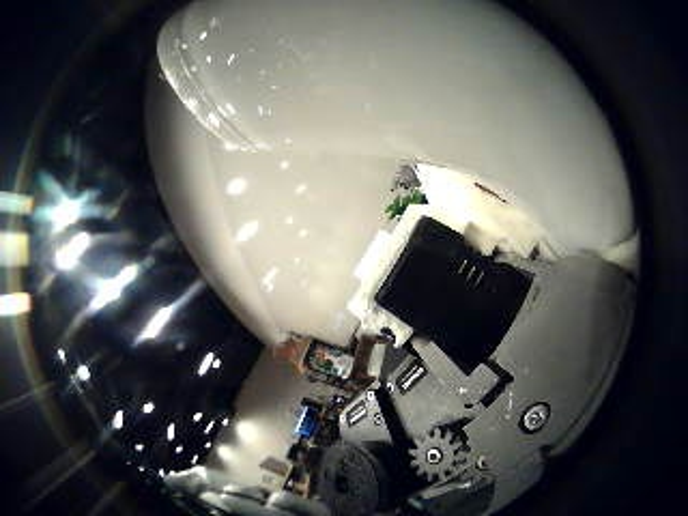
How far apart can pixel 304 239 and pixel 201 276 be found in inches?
135.28

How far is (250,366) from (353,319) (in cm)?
599.6

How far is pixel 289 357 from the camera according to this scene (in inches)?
82.13

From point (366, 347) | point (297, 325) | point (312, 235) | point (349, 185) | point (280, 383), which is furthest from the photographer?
point (280, 383)

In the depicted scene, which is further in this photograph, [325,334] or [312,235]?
[325,334]

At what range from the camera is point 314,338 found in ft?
7.142

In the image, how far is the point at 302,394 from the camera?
4232mm

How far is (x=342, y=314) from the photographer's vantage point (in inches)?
57.08

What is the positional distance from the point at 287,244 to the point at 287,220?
198 millimetres

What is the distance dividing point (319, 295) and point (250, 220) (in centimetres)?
82.4

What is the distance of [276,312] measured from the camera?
6.564 feet

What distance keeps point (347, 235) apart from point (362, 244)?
0.097m

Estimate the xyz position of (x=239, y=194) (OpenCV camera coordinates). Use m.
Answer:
(-0.711, -0.420, 0.963)

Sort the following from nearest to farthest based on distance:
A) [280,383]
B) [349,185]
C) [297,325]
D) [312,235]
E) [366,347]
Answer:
[349,185], [312,235], [366,347], [297,325], [280,383]

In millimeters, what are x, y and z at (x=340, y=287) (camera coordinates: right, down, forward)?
(-15, 240, 1208)

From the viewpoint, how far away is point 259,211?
1007mm

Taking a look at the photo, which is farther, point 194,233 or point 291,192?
point 194,233

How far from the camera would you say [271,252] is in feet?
4.027

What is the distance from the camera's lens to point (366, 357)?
4.518 feet

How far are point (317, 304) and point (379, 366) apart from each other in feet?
2.527

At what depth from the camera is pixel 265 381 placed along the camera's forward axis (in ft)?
14.795

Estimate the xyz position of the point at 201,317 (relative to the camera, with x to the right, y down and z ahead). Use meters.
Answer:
(-3.301, 1.445, 2.844)

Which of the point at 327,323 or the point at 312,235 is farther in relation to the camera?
the point at 327,323
